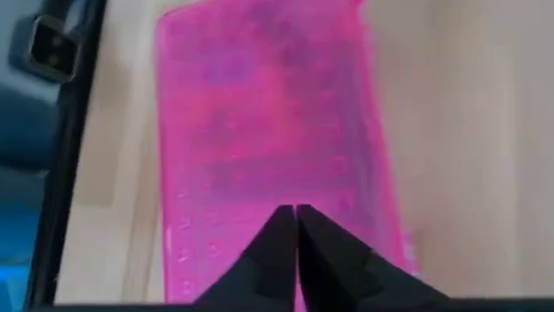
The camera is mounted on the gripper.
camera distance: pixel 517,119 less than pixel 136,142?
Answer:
Yes.
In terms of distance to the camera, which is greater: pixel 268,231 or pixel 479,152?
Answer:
It's pixel 479,152.
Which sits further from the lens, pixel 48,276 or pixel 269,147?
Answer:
Pixel 48,276, it's more distant.
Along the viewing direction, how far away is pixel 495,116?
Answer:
Pixel 495,116 sits about 22.2 centimetres away.
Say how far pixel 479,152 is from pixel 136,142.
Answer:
Around 25.0 centimetres, point to point.
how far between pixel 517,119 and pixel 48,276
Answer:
Roughly 36.5 centimetres.
